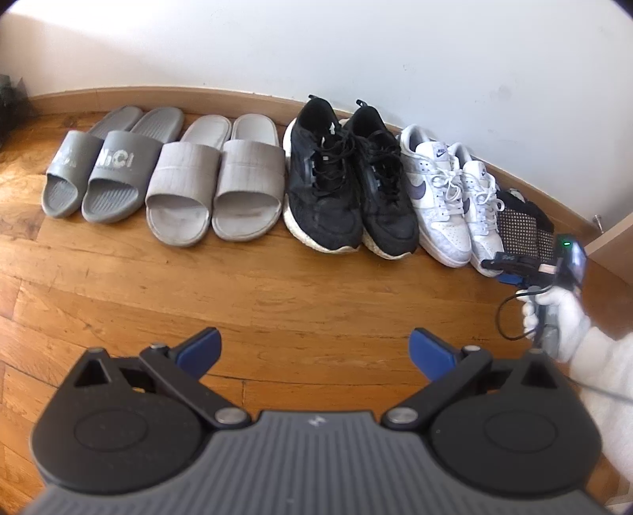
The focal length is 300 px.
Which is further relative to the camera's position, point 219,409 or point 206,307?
point 206,307

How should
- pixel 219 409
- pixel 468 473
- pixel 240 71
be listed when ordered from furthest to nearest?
pixel 240 71 > pixel 219 409 > pixel 468 473

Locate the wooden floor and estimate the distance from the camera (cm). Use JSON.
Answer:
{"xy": [198, 286], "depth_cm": 35.3}

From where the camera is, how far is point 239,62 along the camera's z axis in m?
0.408

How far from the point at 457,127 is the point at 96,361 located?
0.640m

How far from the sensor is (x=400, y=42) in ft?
1.241

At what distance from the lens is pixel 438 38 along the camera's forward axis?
362 millimetres

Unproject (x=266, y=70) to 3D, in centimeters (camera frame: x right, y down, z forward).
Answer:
(-10.2, -32.9, 42.7)

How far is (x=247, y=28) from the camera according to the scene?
35.5 cm

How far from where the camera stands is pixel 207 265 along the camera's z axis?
368 millimetres

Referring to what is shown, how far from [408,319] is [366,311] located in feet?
0.220

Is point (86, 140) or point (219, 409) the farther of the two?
point (86, 140)

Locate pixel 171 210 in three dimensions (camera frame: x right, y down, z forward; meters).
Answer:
(-0.212, -0.073, 0.366)

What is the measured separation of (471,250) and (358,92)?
13.13 inches

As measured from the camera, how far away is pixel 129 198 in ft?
1.132

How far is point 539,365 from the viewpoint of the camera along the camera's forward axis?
0.076 metres

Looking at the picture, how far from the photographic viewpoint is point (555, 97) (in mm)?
411

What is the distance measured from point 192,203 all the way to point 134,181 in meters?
0.094

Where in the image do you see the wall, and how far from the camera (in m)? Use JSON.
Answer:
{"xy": [316, 47], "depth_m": 0.393}
